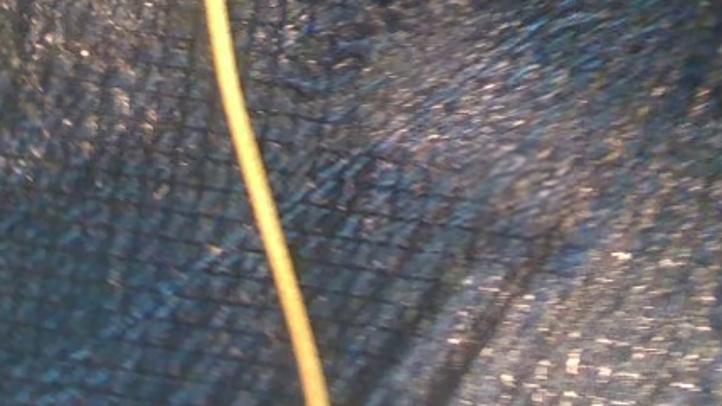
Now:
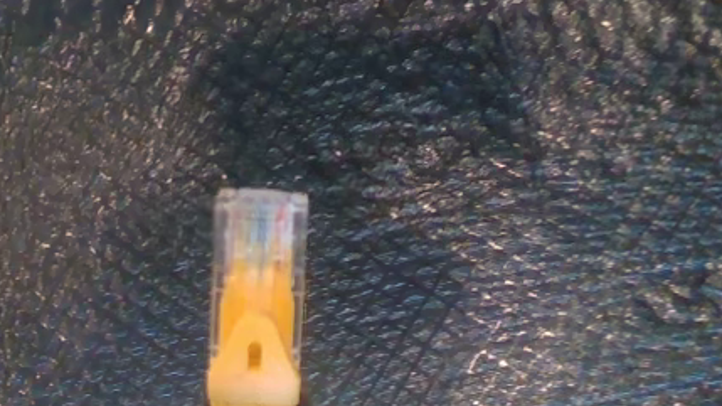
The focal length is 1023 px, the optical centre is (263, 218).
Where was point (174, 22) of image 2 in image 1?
out of view
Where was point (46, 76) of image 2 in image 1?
out of view
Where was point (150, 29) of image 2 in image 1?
out of view
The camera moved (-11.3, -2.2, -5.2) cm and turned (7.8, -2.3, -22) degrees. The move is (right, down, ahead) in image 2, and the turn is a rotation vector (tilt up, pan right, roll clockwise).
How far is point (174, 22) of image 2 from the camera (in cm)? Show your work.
Same point in image 1: out of view, so can't triangulate
Estimated depth: about 40.1 cm
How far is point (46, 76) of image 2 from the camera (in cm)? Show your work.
Same point in image 1: out of view, so can't triangulate
Estimated depth: about 40.9 cm
